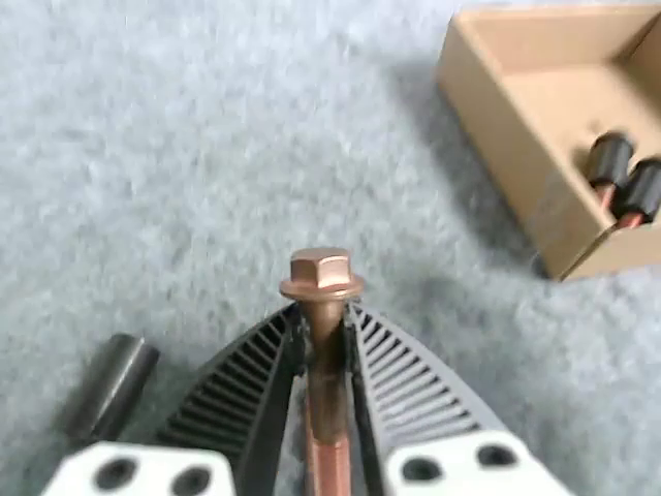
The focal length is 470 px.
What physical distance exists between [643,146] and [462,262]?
0.493ft

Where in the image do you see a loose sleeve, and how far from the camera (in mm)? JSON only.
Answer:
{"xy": [108, 388], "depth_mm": 146}

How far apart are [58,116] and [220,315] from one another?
13.4 centimetres

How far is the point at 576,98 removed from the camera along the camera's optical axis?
0.28 m

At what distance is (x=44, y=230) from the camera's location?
0.19 meters

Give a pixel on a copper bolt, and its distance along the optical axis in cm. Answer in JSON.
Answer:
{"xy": [321, 273], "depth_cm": 11.4}

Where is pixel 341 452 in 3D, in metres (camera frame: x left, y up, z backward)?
(-0.003, -0.056, -0.129)

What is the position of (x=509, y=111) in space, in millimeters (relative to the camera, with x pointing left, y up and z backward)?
(-83, 64, -215)

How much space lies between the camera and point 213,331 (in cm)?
17.4

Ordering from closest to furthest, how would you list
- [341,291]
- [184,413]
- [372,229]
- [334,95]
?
[184,413]
[341,291]
[372,229]
[334,95]

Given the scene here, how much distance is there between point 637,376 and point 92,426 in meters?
0.20

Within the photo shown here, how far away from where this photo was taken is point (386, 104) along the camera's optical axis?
260 mm

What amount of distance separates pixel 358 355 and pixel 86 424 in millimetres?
91

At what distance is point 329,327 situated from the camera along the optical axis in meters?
0.12

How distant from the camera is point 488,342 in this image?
7.30 inches

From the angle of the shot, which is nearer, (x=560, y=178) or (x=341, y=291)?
(x=341, y=291)

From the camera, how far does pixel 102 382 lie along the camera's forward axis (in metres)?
0.15

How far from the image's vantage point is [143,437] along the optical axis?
8.4cm
